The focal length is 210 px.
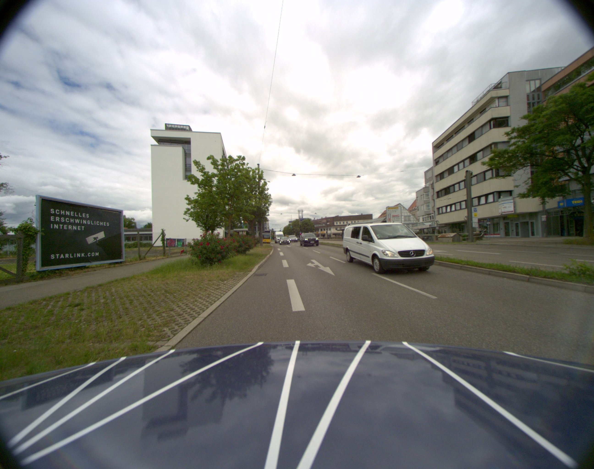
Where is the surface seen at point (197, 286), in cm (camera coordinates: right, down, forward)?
(-336, 166, 698)

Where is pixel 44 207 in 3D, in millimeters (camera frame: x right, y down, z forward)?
(-9715, -1131, 8001)

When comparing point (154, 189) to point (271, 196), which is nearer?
point (271, 196)

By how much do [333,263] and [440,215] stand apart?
47.9 metres

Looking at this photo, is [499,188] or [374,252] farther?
[499,188]

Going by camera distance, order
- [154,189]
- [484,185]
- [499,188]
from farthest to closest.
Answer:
[154,189], [484,185], [499,188]

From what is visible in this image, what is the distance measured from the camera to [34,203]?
760cm

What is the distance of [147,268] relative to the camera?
11.1m

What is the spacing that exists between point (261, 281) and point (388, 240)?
517 cm

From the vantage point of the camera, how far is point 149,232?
5520 cm

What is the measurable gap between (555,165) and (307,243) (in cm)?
2190

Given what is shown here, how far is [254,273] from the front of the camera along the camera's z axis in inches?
356

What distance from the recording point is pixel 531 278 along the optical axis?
5525 mm

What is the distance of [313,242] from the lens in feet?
86.8

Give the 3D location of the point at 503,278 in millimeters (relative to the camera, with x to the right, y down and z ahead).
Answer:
(5874, 1196, 5981)

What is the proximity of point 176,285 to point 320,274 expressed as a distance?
5331 millimetres

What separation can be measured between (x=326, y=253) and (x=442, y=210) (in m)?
44.9

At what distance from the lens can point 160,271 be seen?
9.09m

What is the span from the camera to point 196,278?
8.18 meters

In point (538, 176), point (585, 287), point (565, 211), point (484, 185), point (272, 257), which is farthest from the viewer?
point (484, 185)

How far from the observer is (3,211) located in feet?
80.3

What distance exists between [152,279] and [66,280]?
3.63 m

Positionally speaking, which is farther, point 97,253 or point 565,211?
point 565,211
